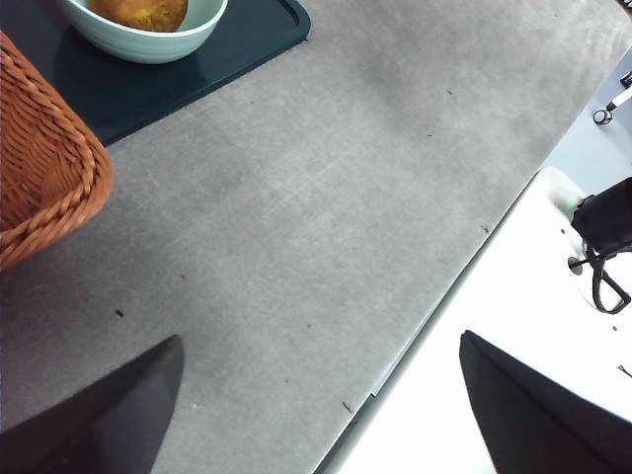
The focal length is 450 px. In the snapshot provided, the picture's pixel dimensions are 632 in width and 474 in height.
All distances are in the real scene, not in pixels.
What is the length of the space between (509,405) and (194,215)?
0.855 feet

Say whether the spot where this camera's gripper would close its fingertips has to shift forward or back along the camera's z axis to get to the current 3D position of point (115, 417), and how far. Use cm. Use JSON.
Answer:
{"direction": "back", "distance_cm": 3.5}

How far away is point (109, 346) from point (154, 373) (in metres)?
0.18

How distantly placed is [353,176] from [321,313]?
127 millimetres

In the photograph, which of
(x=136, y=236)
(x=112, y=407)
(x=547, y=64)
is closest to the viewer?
(x=112, y=407)

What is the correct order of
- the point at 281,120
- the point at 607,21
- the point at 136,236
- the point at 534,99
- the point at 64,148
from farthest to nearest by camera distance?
the point at 607,21 → the point at 534,99 → the point at 281,120 → the point at 136,236 → the point at 64,148

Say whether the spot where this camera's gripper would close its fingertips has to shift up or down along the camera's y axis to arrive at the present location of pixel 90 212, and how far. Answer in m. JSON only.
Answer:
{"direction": "up", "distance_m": 0.042}

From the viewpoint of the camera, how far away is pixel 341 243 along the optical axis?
1.160 ft

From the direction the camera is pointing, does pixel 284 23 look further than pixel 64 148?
Yes

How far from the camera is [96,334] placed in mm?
263

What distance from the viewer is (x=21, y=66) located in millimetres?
242

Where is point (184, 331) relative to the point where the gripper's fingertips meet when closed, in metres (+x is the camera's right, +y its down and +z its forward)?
(-0.089, 0.029, 0.159)

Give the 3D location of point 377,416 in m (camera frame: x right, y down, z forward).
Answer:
(0.037, 0.123, 0.309)

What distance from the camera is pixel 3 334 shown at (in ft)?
0.80

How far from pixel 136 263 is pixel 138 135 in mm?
97

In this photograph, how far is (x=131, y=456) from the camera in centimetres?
9.6

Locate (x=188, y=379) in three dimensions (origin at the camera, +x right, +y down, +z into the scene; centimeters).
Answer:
(-8.2, 8.6, 27.3)

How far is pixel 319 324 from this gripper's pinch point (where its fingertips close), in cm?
20.0

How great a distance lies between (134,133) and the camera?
1.053ft

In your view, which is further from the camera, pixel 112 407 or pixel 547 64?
pixel 547 64

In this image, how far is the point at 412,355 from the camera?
13.35 inches

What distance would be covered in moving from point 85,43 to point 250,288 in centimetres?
21.8

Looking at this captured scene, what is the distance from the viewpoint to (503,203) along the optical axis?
1.468 ft

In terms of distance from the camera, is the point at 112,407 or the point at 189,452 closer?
the point at 112,407

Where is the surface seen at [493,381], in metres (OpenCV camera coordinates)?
(0.038, 0.032, 0.100)

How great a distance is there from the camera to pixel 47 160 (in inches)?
9.91

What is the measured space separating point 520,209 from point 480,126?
10.0cm
